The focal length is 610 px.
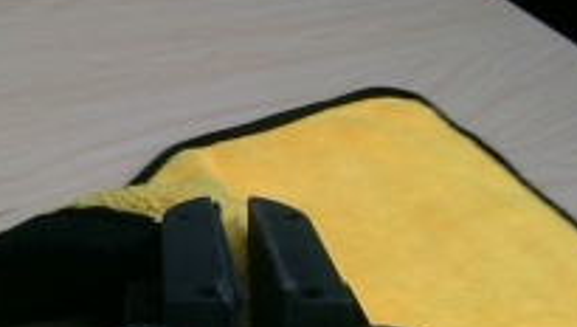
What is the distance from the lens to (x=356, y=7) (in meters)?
0.524

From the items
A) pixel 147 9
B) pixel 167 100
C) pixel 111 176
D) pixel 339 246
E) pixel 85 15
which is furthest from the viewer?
pixel 147 9

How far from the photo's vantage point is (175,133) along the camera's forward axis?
0.310 m

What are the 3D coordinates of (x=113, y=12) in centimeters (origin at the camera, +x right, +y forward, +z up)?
(-11.0, 37.7, 9.5)

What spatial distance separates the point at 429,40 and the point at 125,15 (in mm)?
256

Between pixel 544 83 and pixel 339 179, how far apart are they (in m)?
0.285

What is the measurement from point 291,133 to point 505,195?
0.132 meters

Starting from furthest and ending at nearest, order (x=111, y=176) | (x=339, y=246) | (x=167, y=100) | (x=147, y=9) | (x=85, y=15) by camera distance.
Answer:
(x=147, y=9), (x=85, y=15), (x=167, y=100), (x=339, y=246), (x=111, y=176)

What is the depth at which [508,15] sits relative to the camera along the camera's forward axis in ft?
2.108

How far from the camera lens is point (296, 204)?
11.89 inches

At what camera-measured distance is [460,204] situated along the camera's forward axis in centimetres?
35.6

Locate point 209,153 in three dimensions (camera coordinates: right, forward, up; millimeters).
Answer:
(-40, 302, 5)

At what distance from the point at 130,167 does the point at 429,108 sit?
0.731 ft

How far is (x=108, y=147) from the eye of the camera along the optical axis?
0.282m

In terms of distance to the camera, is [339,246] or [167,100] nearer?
[339,246]

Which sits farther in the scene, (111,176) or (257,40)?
(257,40)

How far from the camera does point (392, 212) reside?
328 millimetres

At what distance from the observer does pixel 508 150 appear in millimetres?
430

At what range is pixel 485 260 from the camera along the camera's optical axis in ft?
1.074

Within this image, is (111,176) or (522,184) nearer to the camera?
(111,176)

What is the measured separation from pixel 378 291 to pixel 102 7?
24.2 cm

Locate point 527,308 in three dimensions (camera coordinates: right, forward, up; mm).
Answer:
(112, 311, -70)

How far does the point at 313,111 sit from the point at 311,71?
0.163 feet
